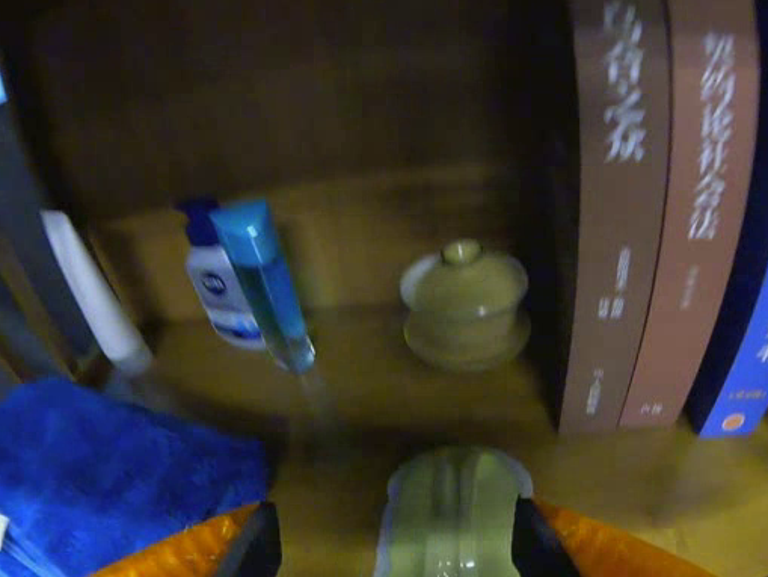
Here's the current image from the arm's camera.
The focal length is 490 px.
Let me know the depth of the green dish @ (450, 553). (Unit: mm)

166

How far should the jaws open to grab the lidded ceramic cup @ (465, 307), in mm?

72

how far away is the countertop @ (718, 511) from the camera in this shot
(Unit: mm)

203

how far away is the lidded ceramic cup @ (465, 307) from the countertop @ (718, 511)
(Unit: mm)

201

